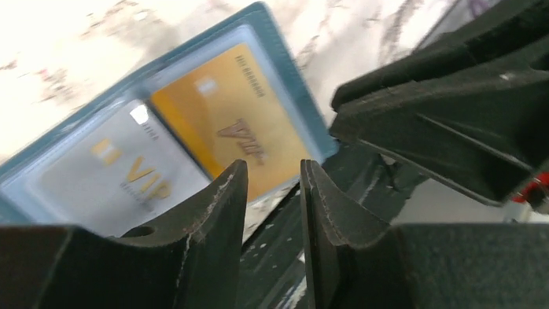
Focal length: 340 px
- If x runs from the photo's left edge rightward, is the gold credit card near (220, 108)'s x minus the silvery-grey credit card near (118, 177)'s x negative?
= no
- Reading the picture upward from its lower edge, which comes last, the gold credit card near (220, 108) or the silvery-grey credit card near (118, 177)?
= the gold credit card
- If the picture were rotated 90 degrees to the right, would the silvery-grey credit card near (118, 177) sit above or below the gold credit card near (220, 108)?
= above
